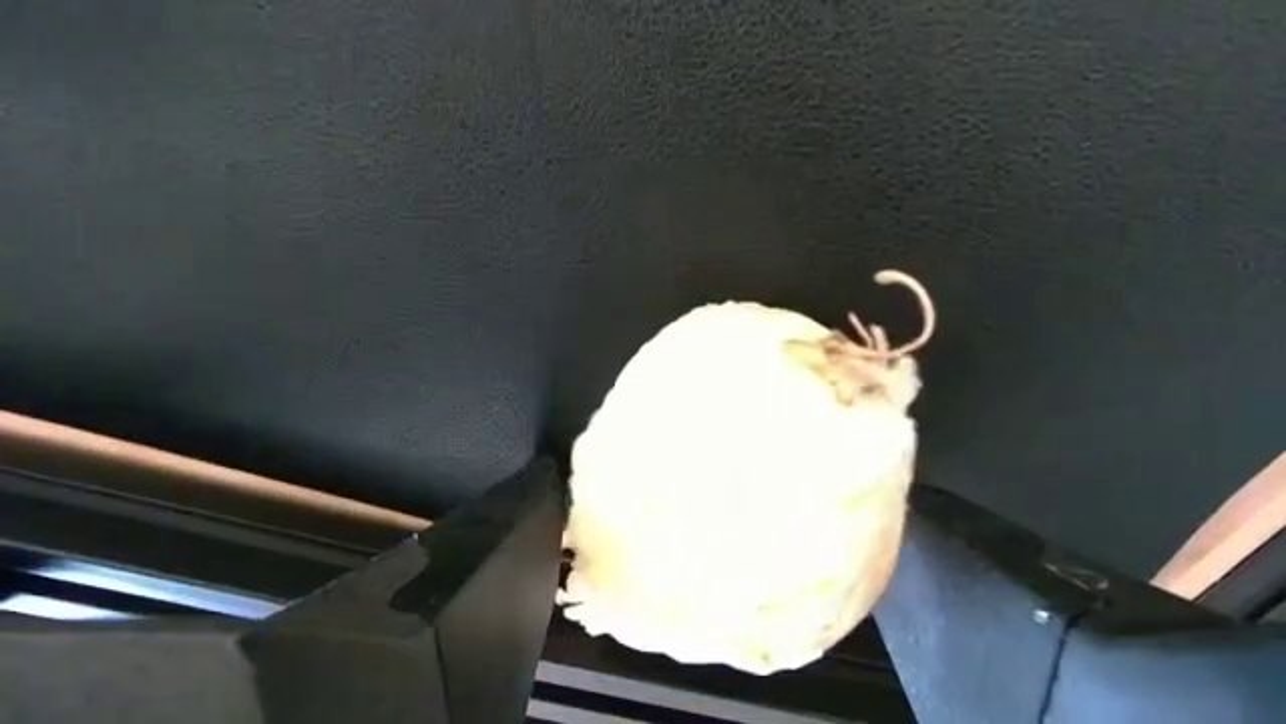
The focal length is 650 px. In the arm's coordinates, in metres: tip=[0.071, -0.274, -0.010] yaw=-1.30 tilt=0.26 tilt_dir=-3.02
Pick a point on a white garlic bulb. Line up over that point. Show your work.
White garlic bulb: at (734, 483)
Going straight down, the gripper lands at: (709, 481)
Error right in the picture ≈ 0.002 m
Error up in the picture ≈ 0.017 m
Picture right, in the arm's axes = (cos(yaw), sin(yaw)) = (cos(-1.30), sin(-1.30)) = (0.267, -0.964)
Picture up, in the arm's axes = (-sin(yaw), cos(yaw)) = (0.964, 0.267)
Move = error right × picture right + error up × picture up = 0.002 × (0.267, -0.964) + 0.017 × (0.964, 0.267) = (0.017, 0.003) m
New position = tip + move = (0.071, -0.274) + (0.017, 0.003) = (0.088, -0.271) m
Distance to move = √(0.017² + 0.003²) = 0.017 m
Lined up before moving (within 0.02 m)? 0.017 < 0.02, so yes
